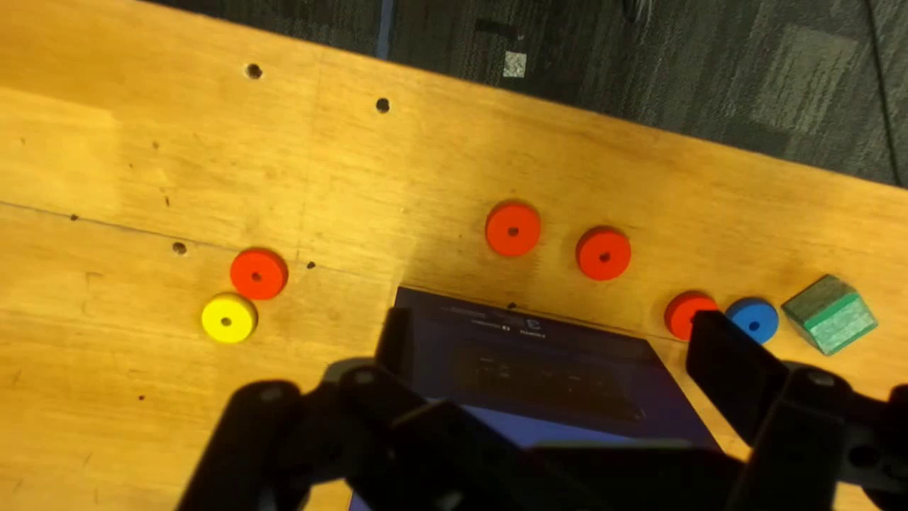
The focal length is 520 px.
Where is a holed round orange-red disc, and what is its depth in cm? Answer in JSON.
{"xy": [259, 267], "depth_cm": 34.9}
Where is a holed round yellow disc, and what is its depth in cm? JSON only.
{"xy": [228, 313], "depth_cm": 36.3}
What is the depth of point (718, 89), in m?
1.16
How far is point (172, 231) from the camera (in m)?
0.35
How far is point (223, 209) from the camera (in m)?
0.34
